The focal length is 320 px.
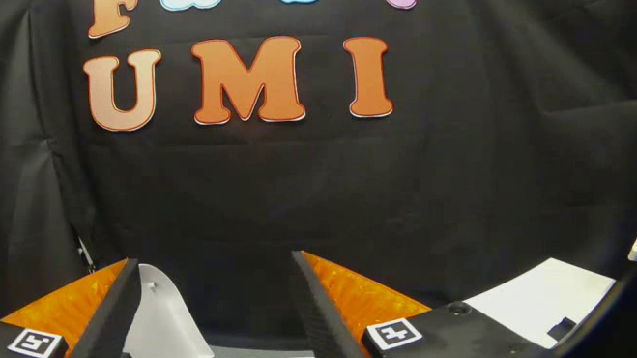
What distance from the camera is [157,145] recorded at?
98.1 cm

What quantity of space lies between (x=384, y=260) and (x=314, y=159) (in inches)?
20.39

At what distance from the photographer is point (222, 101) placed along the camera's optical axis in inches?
38.32

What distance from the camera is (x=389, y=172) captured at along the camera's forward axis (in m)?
1.105

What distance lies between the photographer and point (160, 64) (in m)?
0.937

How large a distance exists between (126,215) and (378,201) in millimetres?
929

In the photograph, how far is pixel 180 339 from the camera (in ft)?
2.006

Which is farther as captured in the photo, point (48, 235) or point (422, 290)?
point (422, 290)

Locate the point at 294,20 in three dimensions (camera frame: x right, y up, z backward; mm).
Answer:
(-51, 635, -998)

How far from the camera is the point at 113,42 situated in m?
0.913

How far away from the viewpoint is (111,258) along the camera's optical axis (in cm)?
110.7

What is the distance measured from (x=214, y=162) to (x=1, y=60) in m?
1.027

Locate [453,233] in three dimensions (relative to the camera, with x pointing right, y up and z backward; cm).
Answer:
(55.5, -25.7, -117.2)

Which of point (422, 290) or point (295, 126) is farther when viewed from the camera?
point (422, 290)

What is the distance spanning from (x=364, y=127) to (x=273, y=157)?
33.4cm

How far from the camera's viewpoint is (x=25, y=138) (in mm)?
829

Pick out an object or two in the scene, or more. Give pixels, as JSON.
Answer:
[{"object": "toilet lid", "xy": [163, 335]}]
